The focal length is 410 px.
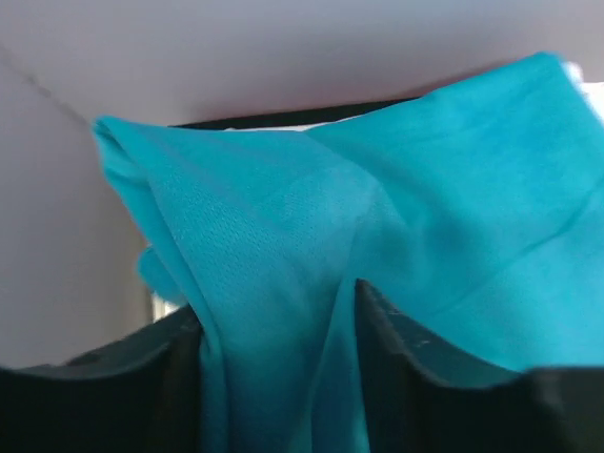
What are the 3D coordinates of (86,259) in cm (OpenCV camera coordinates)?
(-12.4, 1.9, 23.9)

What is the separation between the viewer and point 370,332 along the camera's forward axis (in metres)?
0.103

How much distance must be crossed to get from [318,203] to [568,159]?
0.458 feet

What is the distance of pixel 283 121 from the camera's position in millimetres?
280

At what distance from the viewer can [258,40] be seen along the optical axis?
20.7 cm

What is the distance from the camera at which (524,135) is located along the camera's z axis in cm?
21.0

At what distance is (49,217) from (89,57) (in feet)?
0.270

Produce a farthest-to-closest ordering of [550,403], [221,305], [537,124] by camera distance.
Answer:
[537,124]
[221,305]
[550,403]

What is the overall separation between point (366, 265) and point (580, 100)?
0.148 m

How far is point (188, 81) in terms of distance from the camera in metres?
0.235

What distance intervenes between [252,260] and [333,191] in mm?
47

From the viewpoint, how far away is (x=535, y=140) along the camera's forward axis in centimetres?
20.8

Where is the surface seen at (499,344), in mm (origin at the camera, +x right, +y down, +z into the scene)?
(85, 51, 172)

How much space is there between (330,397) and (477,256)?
0.097 metres

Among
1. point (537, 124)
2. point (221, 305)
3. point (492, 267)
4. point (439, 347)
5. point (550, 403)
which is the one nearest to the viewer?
point (550, 403)

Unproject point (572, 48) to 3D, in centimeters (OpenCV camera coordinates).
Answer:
(16.0, -10.5, 23.9)

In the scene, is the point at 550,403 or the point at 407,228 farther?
the point at 407,228

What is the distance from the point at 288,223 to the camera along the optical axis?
0.141m

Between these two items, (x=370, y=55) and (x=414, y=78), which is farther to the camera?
(x=414, y=78)

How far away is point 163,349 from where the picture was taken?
81 millimetres

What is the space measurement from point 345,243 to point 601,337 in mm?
124

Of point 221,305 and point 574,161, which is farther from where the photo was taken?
point 574,161

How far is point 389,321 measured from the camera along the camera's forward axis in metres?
0.099
